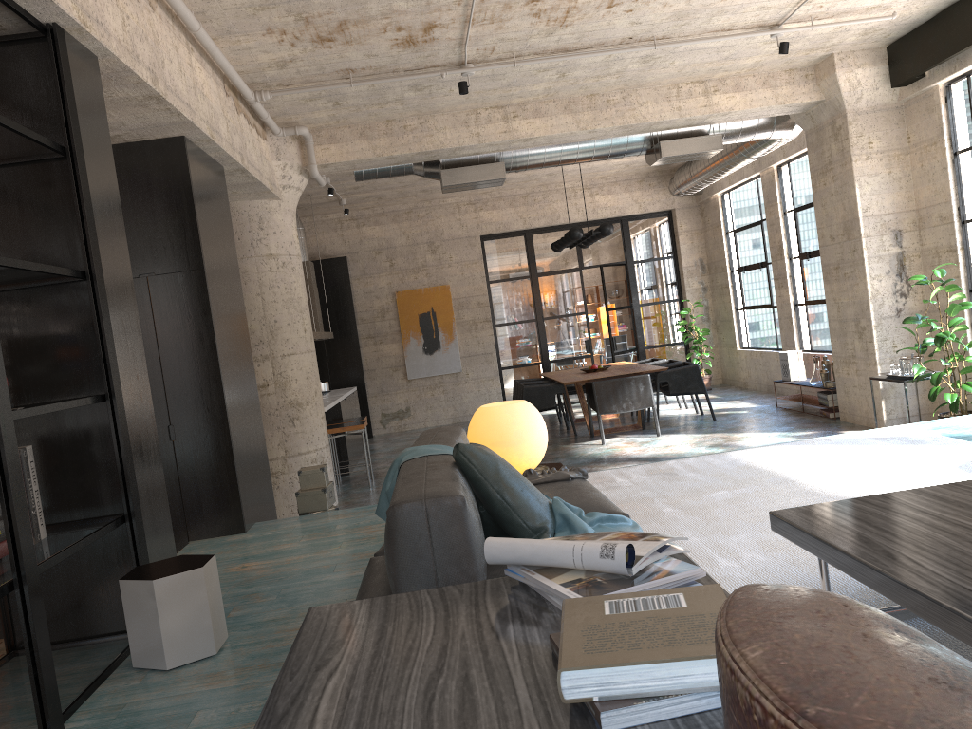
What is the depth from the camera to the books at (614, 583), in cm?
163.2
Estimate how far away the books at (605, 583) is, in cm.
164.1
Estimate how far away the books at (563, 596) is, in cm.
165.9
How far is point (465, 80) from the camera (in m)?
6.706
